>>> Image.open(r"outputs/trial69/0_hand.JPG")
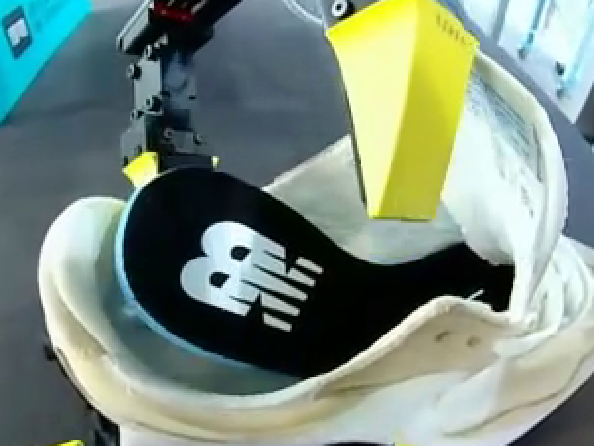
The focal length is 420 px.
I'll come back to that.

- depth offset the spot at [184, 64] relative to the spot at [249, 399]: 3.2 cm
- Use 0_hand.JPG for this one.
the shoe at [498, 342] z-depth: 11.7 cm
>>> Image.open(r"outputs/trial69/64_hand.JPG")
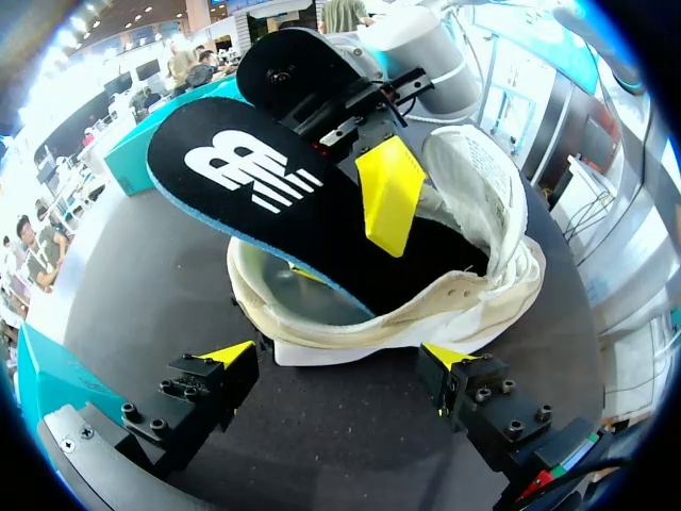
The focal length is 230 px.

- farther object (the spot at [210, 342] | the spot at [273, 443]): the spot at [210, 342]
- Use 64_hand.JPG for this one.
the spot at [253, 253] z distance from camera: 10.9 cm
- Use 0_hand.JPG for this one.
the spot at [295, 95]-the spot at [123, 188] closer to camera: the spot at [123, 188]
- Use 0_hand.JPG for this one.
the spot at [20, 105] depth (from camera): 37.5 cm
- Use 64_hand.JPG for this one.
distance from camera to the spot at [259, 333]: 19.6 cm
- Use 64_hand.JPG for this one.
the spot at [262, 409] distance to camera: 15.7 cm
